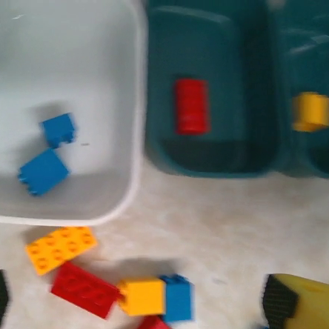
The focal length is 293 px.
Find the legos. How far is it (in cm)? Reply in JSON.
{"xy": [83, 287], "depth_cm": 28.7}
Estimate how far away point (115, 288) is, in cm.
29.0
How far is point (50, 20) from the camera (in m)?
0.328
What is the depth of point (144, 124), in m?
0.284
